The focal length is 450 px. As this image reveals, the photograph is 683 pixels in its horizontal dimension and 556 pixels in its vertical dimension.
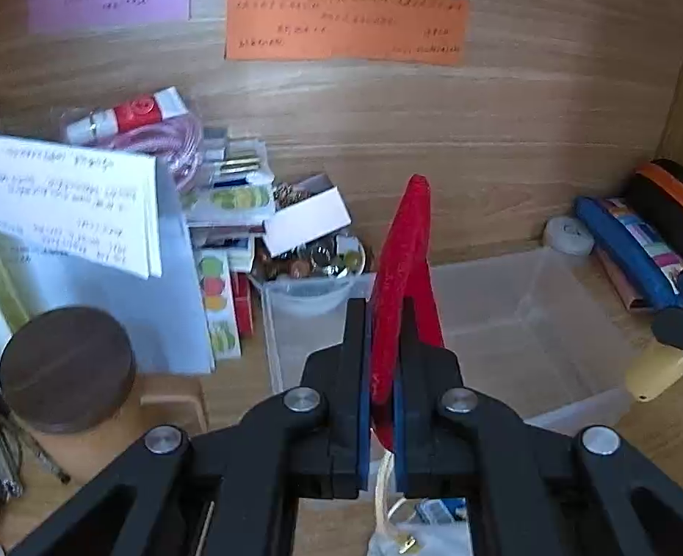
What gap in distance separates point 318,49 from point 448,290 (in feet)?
0.76

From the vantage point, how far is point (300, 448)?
7.7 centimetres

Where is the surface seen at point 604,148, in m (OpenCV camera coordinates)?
(0.316, -0.146, 0.460)

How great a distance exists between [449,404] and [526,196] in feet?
1.52

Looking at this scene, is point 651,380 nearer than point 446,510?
Yes

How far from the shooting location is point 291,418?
79 mm

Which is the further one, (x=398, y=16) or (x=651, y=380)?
(x=398, y=16)

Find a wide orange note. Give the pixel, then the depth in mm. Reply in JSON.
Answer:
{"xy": [347, 24], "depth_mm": 326}

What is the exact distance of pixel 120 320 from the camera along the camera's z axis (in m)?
0.32

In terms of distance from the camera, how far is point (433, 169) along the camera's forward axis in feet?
1.43

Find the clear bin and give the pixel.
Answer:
(529, 309)

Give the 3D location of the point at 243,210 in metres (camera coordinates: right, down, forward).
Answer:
(-0.069, -0.045, 0.308)

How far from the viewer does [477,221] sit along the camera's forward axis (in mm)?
491

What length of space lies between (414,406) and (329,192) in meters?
0.29

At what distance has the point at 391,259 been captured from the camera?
0.363 ft

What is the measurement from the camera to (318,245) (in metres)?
0.39

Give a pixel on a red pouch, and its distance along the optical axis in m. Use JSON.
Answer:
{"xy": [402, 279], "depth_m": 0.105}

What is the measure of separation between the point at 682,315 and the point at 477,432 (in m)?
0.15

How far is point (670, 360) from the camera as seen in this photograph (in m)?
0.17

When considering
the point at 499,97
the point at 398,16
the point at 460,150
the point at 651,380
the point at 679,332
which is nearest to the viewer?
the point at 679,332
